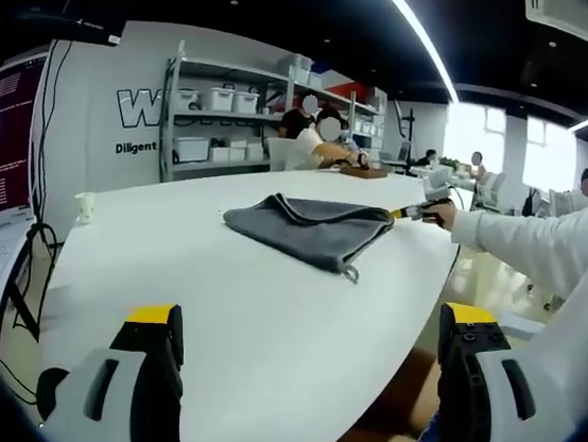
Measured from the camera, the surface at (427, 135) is 16 ft away.
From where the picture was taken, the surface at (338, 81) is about 14 ft away.
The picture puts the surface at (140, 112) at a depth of 6 ft.
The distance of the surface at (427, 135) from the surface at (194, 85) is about 19 ft.
